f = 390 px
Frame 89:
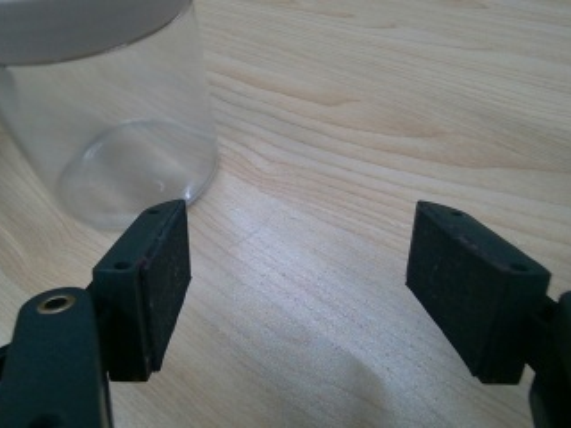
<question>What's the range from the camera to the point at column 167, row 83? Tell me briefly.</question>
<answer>Estimated at 0.132 m.</answer>
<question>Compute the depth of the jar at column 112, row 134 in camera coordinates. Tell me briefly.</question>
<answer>Somewhere near 0.128 m.</answer>
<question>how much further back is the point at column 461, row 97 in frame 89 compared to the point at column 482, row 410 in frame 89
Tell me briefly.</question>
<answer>Approximately 0.102 m.</answer>
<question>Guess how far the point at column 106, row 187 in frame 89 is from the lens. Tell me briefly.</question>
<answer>Somewhere near 0.139 m.</answer>
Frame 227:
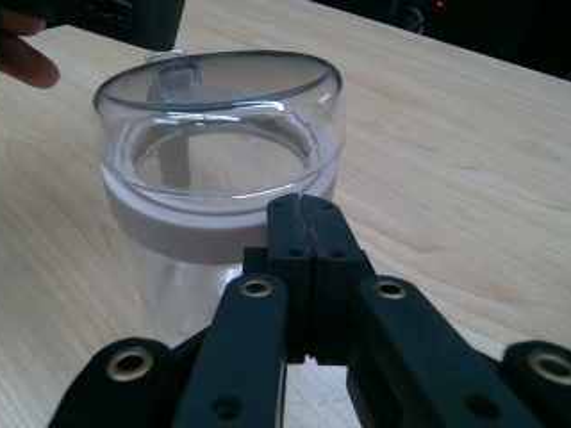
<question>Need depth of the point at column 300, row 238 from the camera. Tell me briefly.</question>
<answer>About 0.088 m.</answer>
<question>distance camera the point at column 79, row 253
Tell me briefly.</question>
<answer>0.206 m or so.</answer>
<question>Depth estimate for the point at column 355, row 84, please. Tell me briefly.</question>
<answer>Close to 0.381 m.</answer>
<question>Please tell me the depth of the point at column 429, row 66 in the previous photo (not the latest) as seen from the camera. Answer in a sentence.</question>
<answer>The depth is 0.239 m.</answer>
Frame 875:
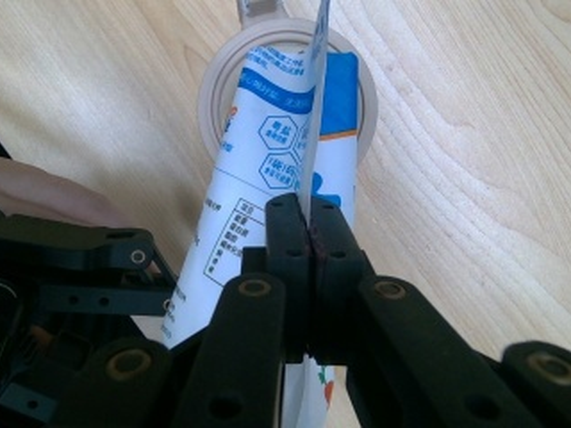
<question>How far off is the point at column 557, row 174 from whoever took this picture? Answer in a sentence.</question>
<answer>That's 0.275 m.</answer>
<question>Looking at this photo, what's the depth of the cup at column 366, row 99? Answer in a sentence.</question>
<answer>That's 0.172 m.</answer>
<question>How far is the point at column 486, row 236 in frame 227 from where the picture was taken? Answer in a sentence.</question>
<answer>I'd estimate 0.244 m.</answer>
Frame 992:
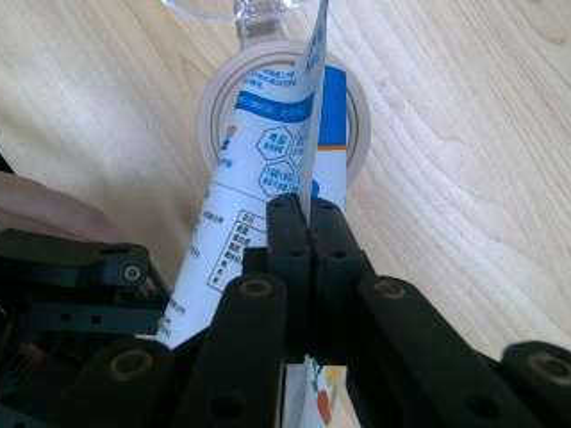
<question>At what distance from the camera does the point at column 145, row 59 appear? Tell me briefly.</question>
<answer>Maybe 0.256 m.</answer>
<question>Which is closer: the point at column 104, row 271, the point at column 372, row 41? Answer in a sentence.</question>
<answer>I'd say the point at column 104, row 271.</answer>
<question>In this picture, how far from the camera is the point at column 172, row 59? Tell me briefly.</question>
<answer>Approximately 0.257 m.</answer>
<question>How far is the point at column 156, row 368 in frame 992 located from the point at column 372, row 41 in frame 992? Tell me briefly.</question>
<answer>~0.265 m</answer>
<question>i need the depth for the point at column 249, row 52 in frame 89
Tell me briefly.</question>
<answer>Close to 0.253 m.</answer>
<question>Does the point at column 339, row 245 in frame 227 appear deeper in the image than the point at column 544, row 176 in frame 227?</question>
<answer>no</answer>
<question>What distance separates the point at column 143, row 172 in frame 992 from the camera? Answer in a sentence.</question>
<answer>I'd say 0.262 m.</answer>
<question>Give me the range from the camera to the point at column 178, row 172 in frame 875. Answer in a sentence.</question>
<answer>It's roughly 0.260 m from the lens.</answer>
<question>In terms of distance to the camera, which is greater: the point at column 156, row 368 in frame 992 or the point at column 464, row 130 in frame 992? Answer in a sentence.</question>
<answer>The point at column 464, row 130 in frame 992 is farther.</answer>
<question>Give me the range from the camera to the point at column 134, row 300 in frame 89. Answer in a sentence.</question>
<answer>That's 0.067 m.</answer>
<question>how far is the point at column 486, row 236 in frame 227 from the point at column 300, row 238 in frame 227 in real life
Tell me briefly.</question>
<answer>0.197 m or so.</answer>
